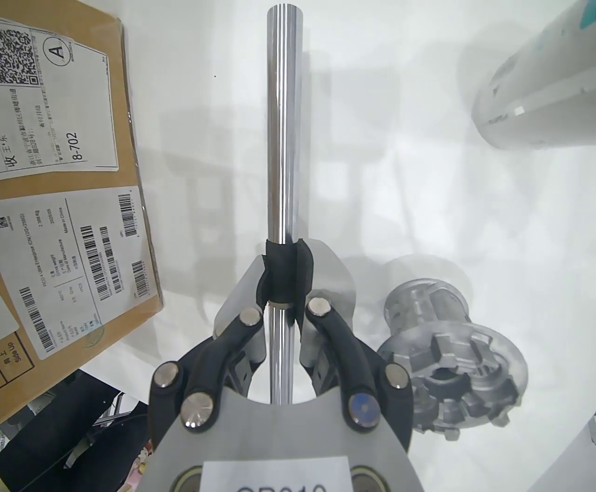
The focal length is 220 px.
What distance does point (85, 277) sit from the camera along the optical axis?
151 millimetres

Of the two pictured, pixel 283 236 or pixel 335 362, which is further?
pixel 283 236

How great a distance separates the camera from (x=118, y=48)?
142 millimetres

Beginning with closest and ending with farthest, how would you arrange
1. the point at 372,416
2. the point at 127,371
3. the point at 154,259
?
the point at 372,416, the point at 154,259, the point at 127,371

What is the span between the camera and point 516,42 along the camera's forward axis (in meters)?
0.081

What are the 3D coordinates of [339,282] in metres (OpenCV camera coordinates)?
(0.021, 0.018, 0.096)

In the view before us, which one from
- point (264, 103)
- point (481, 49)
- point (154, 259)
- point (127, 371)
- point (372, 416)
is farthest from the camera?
point (127, 371)

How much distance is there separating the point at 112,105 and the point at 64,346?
167mm

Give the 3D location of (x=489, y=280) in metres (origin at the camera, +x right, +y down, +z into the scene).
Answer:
(0.107, 0.021, 0.116)

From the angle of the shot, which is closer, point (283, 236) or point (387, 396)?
point (387, 396)

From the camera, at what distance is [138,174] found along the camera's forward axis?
0.177 metres

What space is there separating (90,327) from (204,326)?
0.084 m

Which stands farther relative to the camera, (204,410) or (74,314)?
(74,314)

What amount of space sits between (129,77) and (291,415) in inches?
8.52

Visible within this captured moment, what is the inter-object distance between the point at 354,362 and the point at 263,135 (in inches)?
4.87

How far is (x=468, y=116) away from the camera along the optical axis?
9.7cm

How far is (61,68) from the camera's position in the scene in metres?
0.115

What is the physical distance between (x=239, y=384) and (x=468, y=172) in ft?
0.443

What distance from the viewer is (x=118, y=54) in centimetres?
14.3

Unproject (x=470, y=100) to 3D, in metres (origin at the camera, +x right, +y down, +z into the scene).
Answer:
(0.082, -0.064, 0.095)

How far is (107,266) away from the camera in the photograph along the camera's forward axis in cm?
16.5

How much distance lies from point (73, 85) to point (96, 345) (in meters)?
0.177

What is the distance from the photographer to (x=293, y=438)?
0.057m
